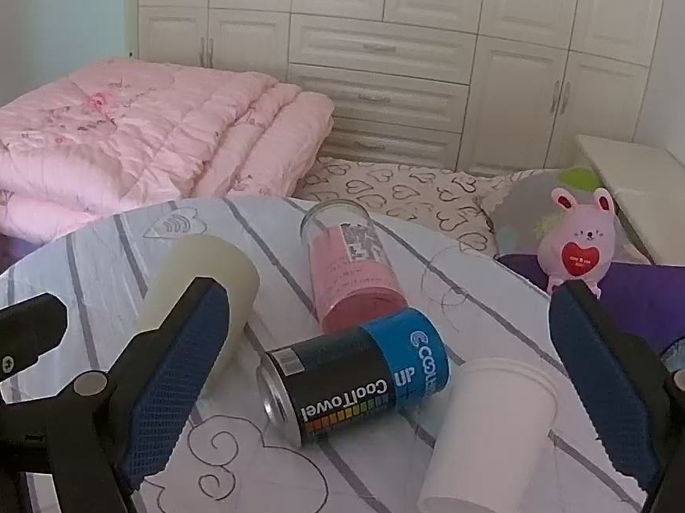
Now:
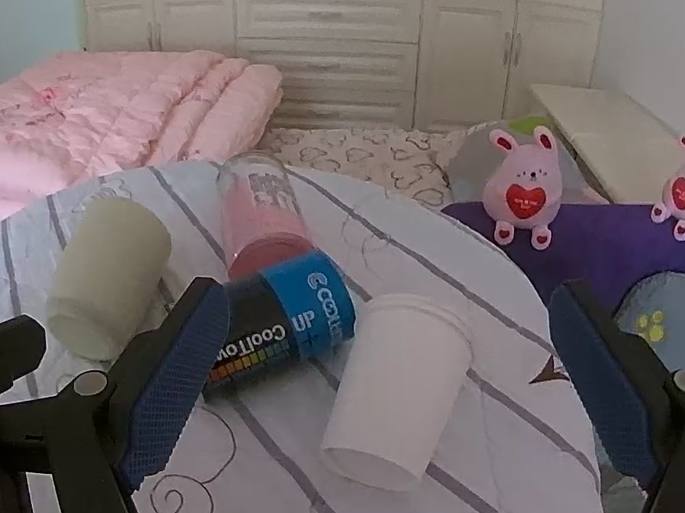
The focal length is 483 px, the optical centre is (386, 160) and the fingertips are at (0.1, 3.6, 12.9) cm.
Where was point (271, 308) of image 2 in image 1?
[376, 363]
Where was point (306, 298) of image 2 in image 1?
[407, 356]
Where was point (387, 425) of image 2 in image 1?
[486, 477]
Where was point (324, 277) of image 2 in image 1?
[425, 335]
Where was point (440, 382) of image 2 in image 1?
[529, 440]
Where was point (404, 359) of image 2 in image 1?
[502, 418]
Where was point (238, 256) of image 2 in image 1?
[334, 308]
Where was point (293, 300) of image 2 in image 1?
[396, 357]
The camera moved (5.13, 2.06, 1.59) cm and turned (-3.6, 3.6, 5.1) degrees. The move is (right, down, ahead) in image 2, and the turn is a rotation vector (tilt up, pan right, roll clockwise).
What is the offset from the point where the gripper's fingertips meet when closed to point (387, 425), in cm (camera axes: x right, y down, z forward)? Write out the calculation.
Match in image 1: (486, 477)
Lens distortion: too large to triangulate
Depth ~ 20.0 cm
Right of the camera ~ 0.1 cm
Down from the camera ~ 12.4 cm
From the fingertips = (right, down, depth) - fingertips = (0.1, 12.4, 20.0) - (0.1, 3.6, 12.9) = (0.0, 8.8, 7.1) cm
Between the fingers? no
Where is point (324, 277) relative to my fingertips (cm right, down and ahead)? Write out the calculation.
Match in image 1: (425, 335)
Lens distortion: small
Corrected for the turn = (425, 335) rotated by (3.6, -3.6, -5.1) degrees = (408, 298)
Disparity in x = 408 - 324 = 84 px
Pixels from centre = 408 - 386 = 22 px
Depth = (focal length * move right - pixels from centre * move ahead) / disparity = (483 * 5.13 - 22 * 1.59) / 84 = (2477.79 - 34.98) / 84 = 2442.81 / 84 = 29.1 cm
Right of the camera ~ -3.8 cm
Down from the camera ~ 7.2 cm
From the fingertips = (right, down, depth) - fingertips = (-3.8, 7.2, 29.1) - (0.1, 3.6, 12.9) = (-3.9, 3.6, 16.2) cm
Between the fingers? no
